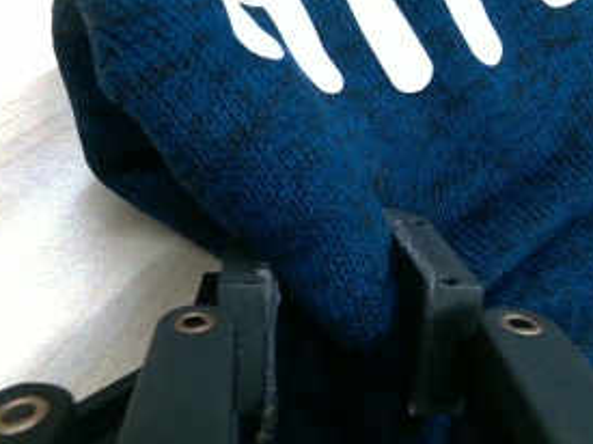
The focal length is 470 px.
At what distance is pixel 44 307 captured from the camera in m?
0.097

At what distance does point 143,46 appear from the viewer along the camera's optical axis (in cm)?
7.0

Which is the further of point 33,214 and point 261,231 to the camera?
point 33,214

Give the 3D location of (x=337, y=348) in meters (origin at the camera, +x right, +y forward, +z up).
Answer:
(0.007, 0.086, -0.023)

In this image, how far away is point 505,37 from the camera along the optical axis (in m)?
0.130

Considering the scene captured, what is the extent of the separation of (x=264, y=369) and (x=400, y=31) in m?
0.089

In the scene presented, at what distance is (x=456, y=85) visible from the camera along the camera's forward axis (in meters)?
0.122

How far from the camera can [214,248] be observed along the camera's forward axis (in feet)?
0.304

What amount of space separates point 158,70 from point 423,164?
0.069 m

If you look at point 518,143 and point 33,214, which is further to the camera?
point 518,143

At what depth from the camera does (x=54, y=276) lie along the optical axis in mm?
100

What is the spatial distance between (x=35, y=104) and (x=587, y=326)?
138 mm

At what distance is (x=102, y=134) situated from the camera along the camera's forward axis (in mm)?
85

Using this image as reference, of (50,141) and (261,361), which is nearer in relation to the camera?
(261,361)

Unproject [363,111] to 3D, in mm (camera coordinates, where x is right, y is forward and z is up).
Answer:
(15, 109, 26)

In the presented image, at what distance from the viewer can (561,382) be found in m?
0.060

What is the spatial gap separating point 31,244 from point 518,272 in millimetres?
111

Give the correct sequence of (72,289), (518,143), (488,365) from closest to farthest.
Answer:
(488,365) < (72,289) < (518,143)

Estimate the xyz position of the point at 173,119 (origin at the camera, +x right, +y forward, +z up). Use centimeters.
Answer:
(-1.9, 7.1, 1.6)

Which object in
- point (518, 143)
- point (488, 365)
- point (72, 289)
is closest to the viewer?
point (488, 365)

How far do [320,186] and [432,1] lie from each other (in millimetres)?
75

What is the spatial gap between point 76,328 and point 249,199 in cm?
5.2

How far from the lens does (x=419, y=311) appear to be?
0.078 metres
